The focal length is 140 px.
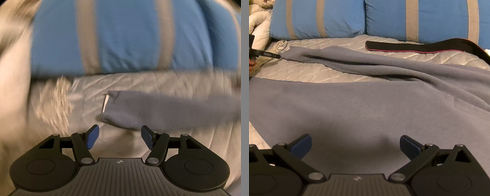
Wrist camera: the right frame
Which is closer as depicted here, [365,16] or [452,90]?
[452,90]

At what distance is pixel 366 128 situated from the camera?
0.671 ft

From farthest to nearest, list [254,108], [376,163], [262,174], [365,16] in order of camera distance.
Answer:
[365,16], [254,108], [376,163], [262,174]

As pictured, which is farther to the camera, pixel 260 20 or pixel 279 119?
pixel 260 20

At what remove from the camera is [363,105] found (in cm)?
23.3

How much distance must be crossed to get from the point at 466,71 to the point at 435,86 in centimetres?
11.4

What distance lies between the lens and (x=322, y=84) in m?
0.284

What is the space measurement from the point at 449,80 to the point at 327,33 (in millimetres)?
538

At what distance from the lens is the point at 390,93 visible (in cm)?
23.9

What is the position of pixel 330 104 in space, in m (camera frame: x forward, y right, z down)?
(0.245, -0.070, 0.011)

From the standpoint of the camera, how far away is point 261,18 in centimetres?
52.2

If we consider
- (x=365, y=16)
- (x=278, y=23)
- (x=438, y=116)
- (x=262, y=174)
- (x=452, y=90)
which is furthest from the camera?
(x=278, y=23)

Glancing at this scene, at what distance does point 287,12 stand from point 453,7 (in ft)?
2.462

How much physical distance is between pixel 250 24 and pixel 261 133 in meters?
0.688

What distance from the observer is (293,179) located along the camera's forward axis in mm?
47

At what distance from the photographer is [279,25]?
584 millimetres

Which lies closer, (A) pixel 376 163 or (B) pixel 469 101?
(A) pixel 376 163

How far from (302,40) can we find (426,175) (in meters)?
0.783

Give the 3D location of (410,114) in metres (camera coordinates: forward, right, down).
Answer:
(0.208, 0.063, 0.024)

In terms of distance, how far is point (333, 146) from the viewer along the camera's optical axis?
7.46 inches

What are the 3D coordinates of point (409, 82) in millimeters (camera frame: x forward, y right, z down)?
(246, 72, -27)

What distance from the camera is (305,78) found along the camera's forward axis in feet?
1.141

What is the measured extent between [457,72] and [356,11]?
43.8 cm
